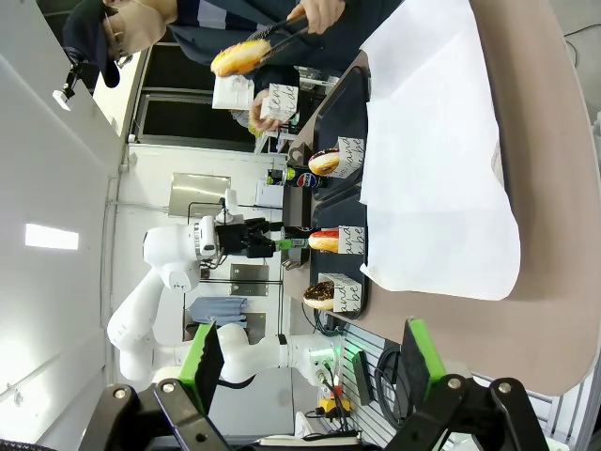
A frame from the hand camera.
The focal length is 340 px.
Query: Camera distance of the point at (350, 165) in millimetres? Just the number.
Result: 655
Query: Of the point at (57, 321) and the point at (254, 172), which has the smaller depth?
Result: point at (57, 321)
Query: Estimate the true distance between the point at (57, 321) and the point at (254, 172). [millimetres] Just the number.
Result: 2752
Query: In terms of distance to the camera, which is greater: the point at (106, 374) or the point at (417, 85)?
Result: point at (106, 374)
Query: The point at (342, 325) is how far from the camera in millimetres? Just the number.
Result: 1077
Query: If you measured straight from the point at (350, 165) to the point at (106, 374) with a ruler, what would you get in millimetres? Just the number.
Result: 3796
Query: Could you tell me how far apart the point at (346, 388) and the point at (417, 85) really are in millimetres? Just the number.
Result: 912
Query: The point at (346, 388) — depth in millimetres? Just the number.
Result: 1005
